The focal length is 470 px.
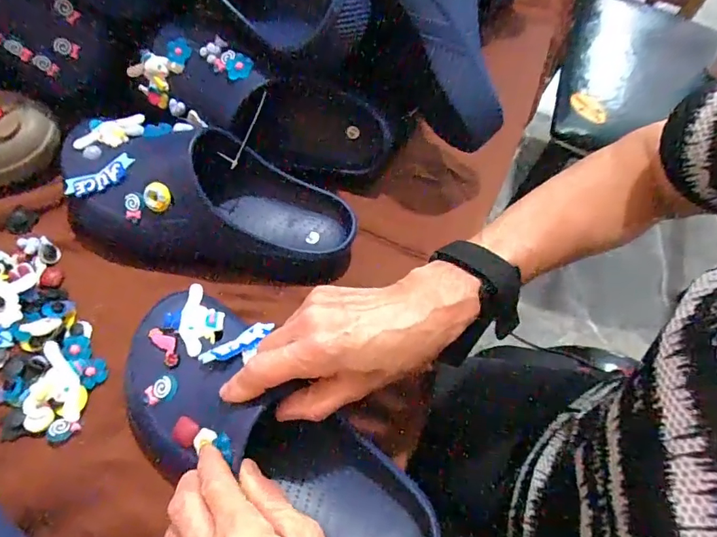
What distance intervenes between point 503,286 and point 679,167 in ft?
0.405

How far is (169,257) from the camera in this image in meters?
0.412

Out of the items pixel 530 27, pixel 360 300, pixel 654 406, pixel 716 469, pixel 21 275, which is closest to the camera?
pixel 716 469

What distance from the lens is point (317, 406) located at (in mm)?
294

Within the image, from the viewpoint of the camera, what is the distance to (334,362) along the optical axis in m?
0.274

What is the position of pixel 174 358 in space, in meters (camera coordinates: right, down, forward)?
(-0.135, 0.065, 0.335)

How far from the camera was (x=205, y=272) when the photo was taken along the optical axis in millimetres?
420

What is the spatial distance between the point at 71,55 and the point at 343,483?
1.449 ft

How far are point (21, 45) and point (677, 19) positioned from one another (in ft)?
4.470

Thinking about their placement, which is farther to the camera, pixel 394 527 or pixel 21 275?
pixel 21 275

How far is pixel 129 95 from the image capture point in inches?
17.64

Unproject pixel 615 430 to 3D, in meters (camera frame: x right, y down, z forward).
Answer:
(0.143, 0.091, 0.281)

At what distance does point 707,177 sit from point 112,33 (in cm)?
48.1

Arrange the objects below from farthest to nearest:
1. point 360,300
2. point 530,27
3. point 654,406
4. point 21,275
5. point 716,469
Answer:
point 530,27
point 21,275
point 360,300
point 654,406
point 716,469

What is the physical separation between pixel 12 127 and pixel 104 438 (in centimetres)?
29.7

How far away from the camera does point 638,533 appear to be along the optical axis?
0.242 m

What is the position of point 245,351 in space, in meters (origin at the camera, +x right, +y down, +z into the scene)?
(-0.080, 0.058, 0.325)

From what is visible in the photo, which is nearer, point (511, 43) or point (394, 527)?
point (394, 527)

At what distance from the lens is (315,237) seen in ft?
1.466

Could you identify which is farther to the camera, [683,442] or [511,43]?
[511,43]

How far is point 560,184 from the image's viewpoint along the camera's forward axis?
347 millimetres

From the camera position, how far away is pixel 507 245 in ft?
1.066

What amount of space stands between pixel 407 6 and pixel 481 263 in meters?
0.226
